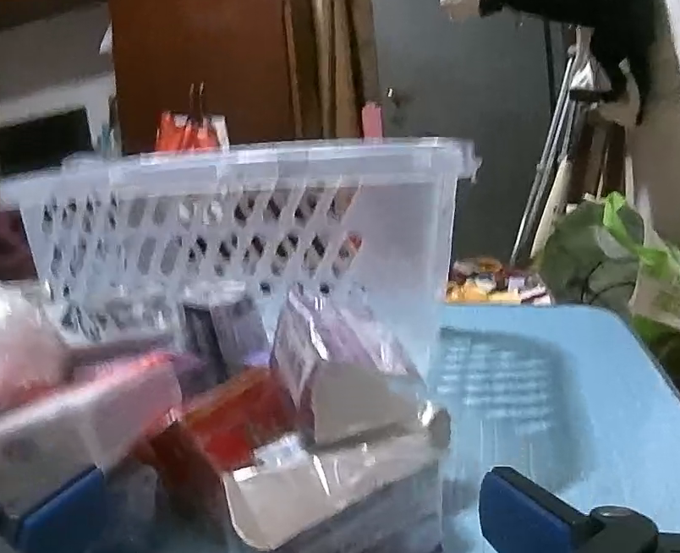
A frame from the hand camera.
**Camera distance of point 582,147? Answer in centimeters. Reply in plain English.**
The depth of point 582,147 is 178.7 cm.

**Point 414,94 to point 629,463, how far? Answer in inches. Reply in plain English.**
Measured in 3D, the distance from point 414,94 to point 629,463 is 103.3 in.

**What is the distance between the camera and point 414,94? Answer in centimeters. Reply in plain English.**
The camera is separated from point 414,94 by 270.9 cm.

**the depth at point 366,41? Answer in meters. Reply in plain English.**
In camera coordinates, point 366,41 has a depth of 2.738 m.

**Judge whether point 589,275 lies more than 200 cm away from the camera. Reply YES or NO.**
NO

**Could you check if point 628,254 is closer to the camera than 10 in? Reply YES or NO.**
NO

